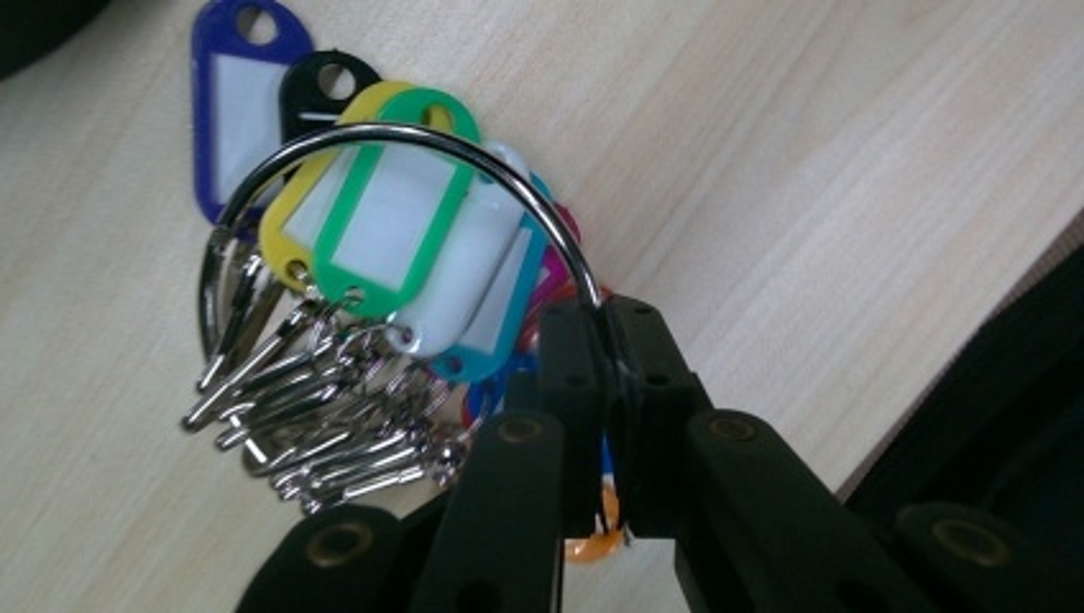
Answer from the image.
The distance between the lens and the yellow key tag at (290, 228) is 10.7 centimetres.
